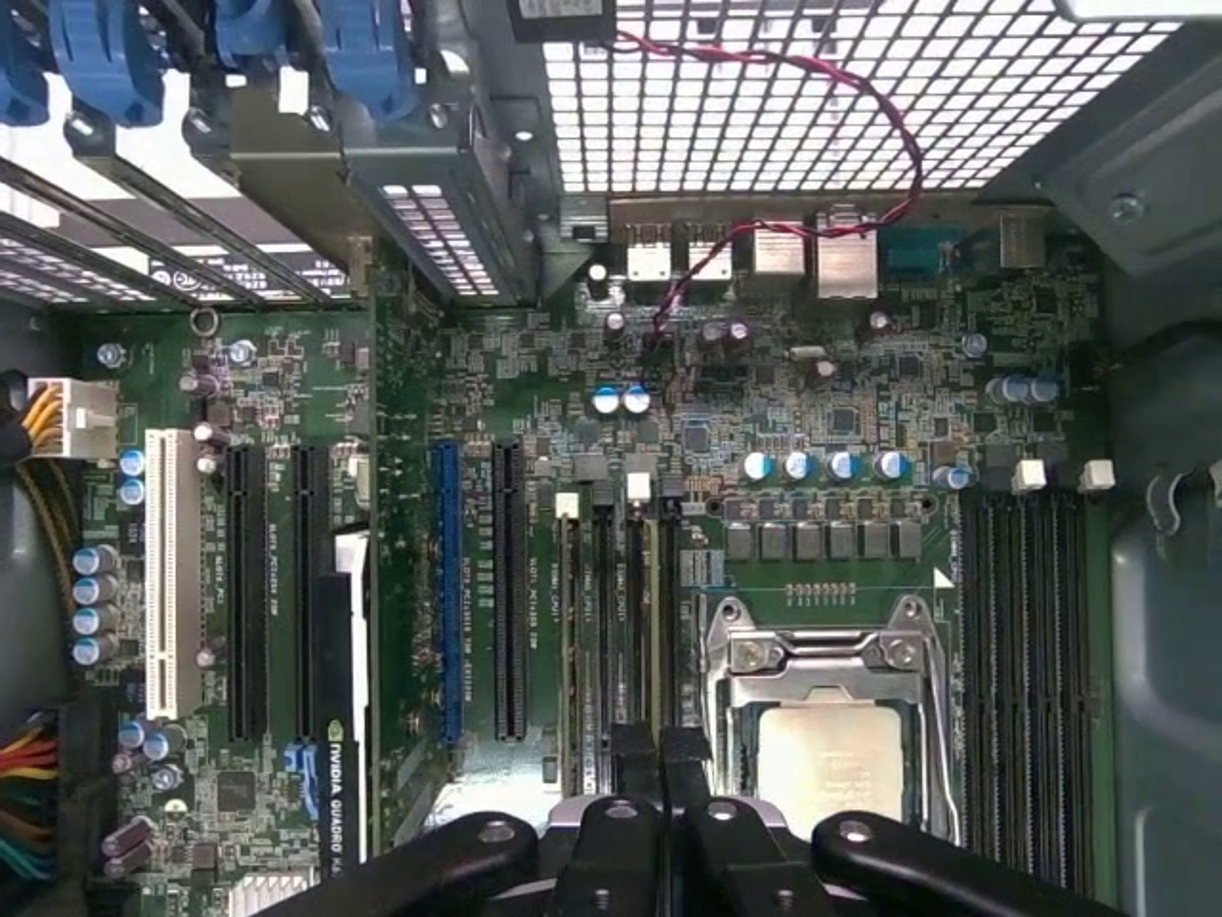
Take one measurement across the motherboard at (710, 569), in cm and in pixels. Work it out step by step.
True size: about 31.1 cm
Edge pixels: (102, 583), (1104, 561)
Apparent size = sqrt((1104 - 102)^2 + (583 - 561)^2) = 1002 px
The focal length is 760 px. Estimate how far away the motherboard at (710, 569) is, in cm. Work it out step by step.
Depth = focal length * true size / apparent size = 760 * 31.1 / 1002 = 23.6 cm
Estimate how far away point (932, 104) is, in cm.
15.4
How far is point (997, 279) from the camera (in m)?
0.23
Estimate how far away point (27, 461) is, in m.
0.22
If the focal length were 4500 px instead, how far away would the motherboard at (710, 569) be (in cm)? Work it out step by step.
Depth = focal length * true size / apparent size = 4500 * 31.1 / 1002 = 139.7 cm
